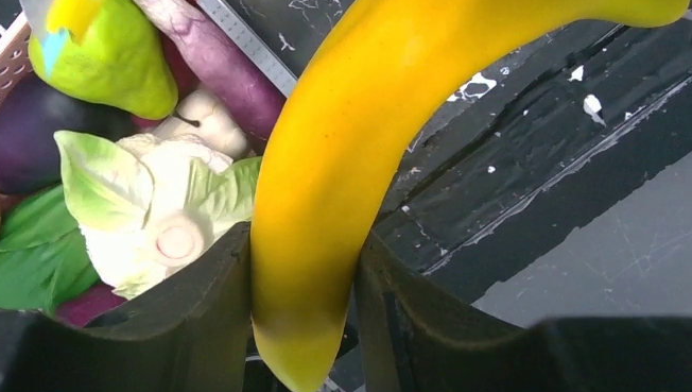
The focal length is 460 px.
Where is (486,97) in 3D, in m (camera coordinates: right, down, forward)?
(0.110, -0.078, 0.368)

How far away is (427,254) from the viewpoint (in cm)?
41.6

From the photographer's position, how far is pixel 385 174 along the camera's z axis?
0.377ft

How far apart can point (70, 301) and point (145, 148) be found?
0.154 m

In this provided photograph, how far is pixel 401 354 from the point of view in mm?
71

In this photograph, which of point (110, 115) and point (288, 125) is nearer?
point (288, 125)

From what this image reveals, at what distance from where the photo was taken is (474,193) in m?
0.399

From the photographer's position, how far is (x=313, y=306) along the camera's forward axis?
0.128 metres

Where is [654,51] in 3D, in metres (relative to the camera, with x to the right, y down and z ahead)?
(0.236, -0.111, 0.363)

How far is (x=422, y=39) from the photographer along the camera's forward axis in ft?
0.322

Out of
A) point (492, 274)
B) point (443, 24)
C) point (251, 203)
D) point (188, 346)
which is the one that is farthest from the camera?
point (492, 274)

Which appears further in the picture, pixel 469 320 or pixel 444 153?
pixel 444 153

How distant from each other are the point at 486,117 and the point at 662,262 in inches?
8.52

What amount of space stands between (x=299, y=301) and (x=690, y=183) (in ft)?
1.347

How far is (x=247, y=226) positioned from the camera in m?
0.136

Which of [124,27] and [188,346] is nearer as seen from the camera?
[188,346]

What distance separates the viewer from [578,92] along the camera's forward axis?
372 mm

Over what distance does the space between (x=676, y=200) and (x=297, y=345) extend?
0.404m

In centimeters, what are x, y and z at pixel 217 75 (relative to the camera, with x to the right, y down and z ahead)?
(-7.8, -7.3, 27.1)

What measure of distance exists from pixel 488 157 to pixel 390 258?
30.1 cm

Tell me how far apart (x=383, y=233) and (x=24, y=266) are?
283mm

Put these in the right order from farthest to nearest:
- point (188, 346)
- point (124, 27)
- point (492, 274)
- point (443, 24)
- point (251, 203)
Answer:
point (492, 274) → point (251, 203) → point (124, 27) → point (443, 24) → point (188, 346)

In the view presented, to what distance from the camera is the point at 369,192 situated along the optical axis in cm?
11.5
